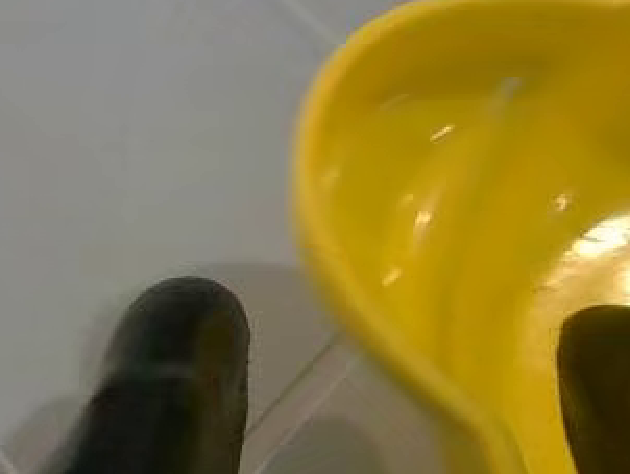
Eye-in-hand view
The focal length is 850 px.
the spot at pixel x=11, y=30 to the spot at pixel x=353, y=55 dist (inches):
4
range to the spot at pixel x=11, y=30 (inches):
7
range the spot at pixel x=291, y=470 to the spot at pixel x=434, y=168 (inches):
2
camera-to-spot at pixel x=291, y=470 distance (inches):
5
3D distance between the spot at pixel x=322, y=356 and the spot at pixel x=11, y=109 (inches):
3
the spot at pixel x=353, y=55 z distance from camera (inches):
4
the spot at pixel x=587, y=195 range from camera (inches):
6
